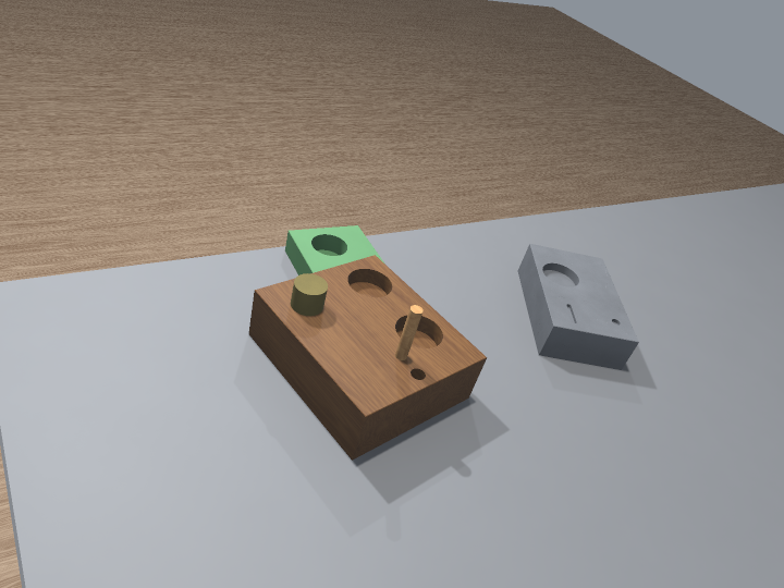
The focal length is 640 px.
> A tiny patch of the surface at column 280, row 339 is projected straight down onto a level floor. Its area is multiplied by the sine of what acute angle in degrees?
approx. 0 deg
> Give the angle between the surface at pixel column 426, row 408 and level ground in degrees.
approx. 90 deg
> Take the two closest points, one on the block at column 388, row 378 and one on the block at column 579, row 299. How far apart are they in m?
approx. 0.115 metres
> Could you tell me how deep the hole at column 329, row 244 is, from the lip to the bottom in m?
approx. 0.021 metres
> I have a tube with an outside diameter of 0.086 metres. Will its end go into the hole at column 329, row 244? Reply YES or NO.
NO
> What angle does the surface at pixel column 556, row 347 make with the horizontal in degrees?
approx. 90 deg
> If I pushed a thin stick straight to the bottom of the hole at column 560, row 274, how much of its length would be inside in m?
approx. 0.010 metres
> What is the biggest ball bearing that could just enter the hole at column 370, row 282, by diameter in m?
approx. 0.044 metres
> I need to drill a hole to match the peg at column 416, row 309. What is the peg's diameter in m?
approx. 0.011 metres
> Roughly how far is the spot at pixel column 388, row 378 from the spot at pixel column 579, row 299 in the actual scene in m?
approx. 0.279 metres
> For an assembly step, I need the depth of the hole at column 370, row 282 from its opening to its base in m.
approx. 0.017 metres
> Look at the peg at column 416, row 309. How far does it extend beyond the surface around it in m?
approx. 0.053 metres
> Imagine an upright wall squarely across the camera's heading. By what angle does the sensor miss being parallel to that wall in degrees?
approx. 37 deg
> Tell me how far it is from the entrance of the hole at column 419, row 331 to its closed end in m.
approx. 0.018 metres
